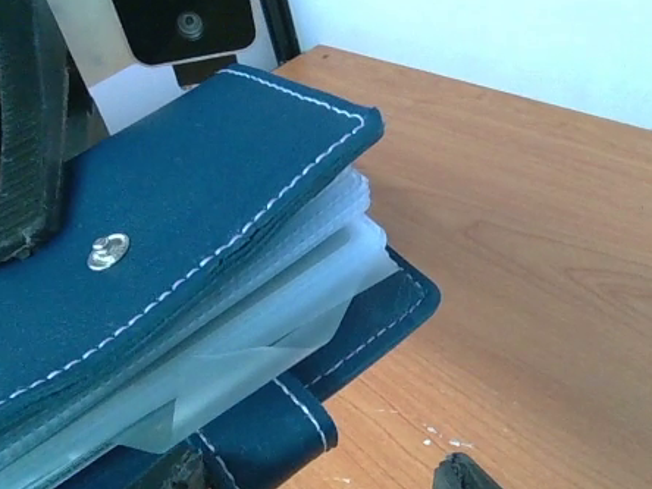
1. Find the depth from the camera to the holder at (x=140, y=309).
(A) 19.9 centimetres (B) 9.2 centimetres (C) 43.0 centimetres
B
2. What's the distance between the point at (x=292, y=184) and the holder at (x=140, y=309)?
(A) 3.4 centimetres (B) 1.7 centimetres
A
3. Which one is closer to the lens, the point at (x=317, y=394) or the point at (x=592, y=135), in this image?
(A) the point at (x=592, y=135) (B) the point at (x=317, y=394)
B
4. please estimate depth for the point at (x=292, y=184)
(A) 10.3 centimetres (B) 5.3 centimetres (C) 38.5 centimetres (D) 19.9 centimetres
A
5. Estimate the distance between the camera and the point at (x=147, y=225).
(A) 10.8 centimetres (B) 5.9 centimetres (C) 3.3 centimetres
A
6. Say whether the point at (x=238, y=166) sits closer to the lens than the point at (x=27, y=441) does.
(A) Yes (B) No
B
